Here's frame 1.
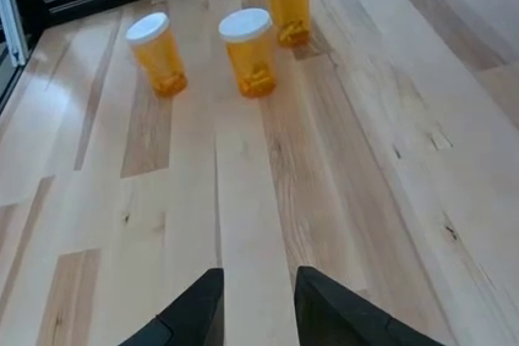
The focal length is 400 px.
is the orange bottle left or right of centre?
left

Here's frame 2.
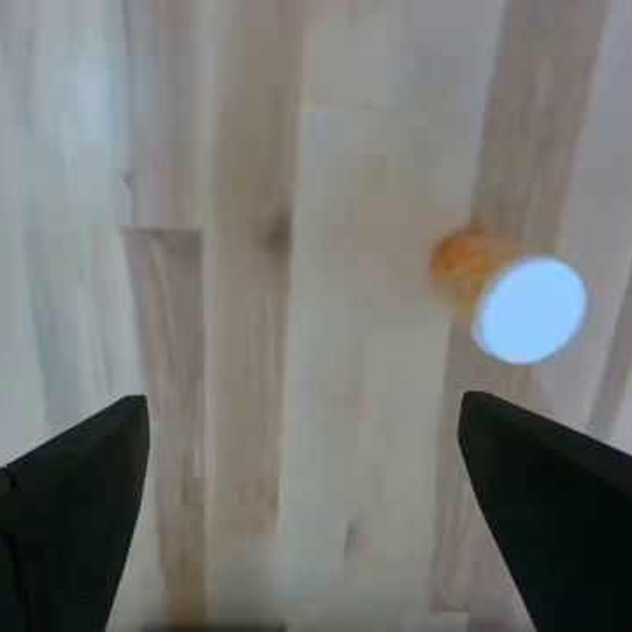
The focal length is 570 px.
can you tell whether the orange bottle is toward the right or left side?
right

